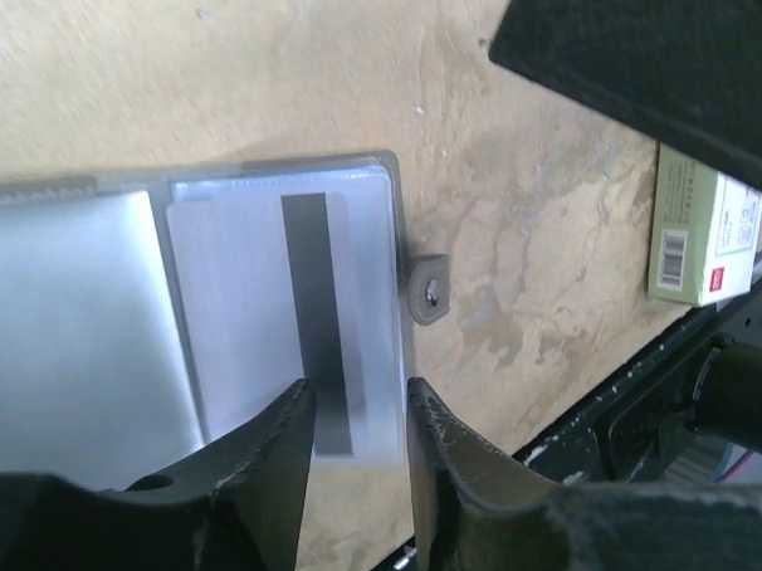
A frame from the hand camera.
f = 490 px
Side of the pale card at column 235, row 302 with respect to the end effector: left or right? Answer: Left
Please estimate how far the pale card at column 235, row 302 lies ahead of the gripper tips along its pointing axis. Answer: Approx. 2.3 centimetres
